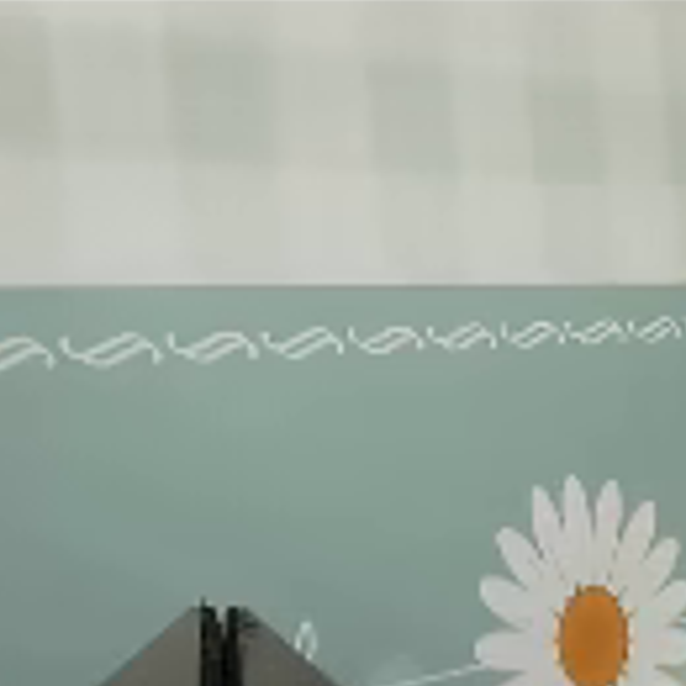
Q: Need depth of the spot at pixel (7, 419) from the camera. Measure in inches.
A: about 13.8 in
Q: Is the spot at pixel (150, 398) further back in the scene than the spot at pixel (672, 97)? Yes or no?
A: no
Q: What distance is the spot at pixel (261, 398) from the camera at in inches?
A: about 15.9 in
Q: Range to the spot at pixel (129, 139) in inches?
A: about 15.3 in
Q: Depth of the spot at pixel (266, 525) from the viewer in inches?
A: about 15.7 in
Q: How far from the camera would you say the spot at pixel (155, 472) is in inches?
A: about 14.8 in
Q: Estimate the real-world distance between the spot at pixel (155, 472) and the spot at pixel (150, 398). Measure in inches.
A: about 0.9 in
